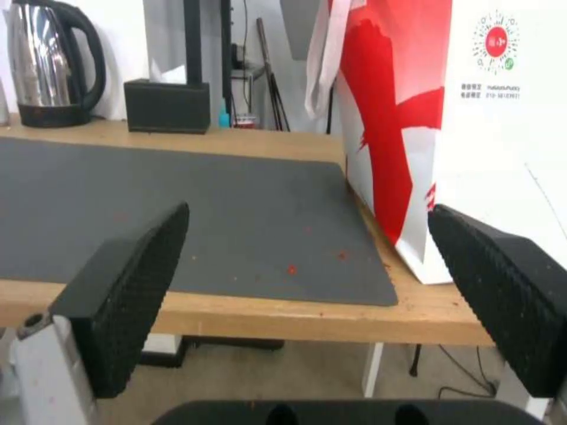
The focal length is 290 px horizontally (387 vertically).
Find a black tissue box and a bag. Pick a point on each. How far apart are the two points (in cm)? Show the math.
Black tissue box: pixel (158, 108), depth ≈ 76.4 cm
Bag: pixel (452, 87), depth ≈ 28.0 cm
Offset in the image plane ≈ 51.2 cm
Depth offset = 76.4 − 28.0 = 48.4 cm
Distance = √(offset in the image plane² + depth offset²) = √(51.2² + 48.4²) = 70.5 cm
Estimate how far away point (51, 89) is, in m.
0.731
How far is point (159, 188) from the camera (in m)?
0.482
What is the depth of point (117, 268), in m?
0.079
